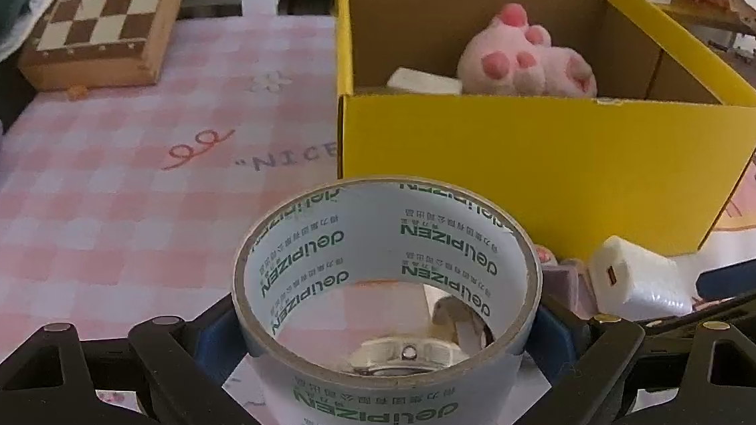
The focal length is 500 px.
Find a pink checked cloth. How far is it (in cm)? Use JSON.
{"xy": [84, 232], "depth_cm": 27.9}
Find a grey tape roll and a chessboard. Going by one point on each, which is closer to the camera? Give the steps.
Grey tape roll: at (404, 229), depth ≈ 16.0 cm
Chessboard: at (106, 30), depth ≈ 38.8 cm
Depths: 16.0 < 38.8
Closer: grey tape roll
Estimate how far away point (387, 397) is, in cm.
9.3
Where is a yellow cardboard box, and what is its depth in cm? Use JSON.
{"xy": [645, 162], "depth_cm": 22.8}
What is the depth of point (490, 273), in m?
0.144
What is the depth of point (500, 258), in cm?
13.8
